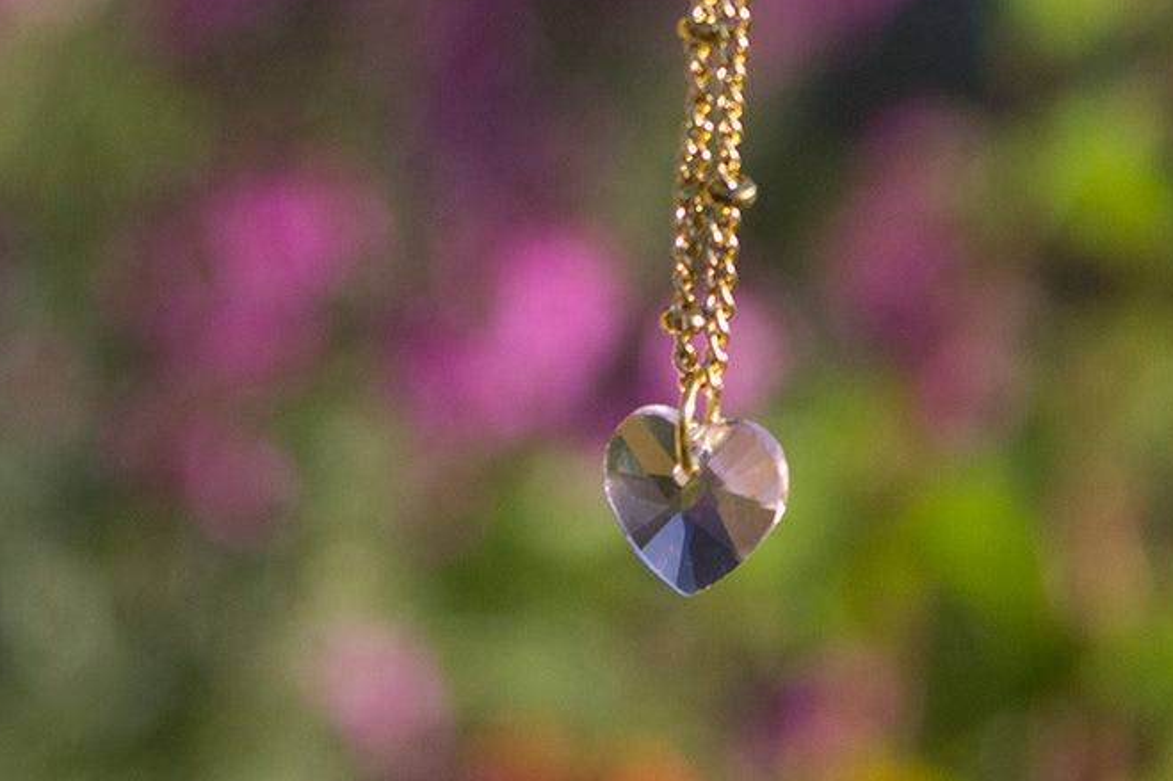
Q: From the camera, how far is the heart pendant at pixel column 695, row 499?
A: The heart pendant at pixel column 695, row 499 lies at roughly 19.1 cm from the camera.
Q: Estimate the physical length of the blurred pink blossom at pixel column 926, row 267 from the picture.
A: In the real world, the longest dimension of the blurred pink blossom at pixel column 926, row 267 is about 3.6 cm.
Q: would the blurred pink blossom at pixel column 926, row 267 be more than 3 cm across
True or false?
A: false
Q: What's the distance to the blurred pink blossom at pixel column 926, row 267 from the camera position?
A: The range from the camera to the blurred pink blossom at pixel column 926, row 267 is 36.0 cm.
